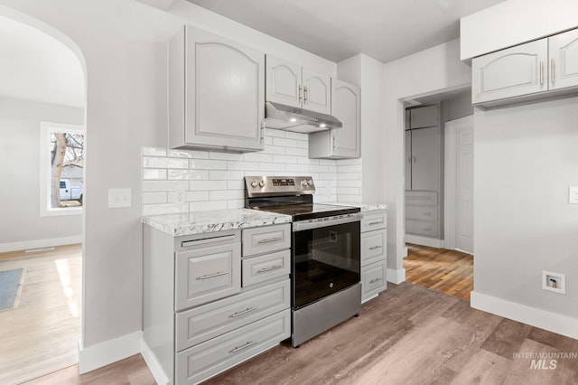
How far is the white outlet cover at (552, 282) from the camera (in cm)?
228.3
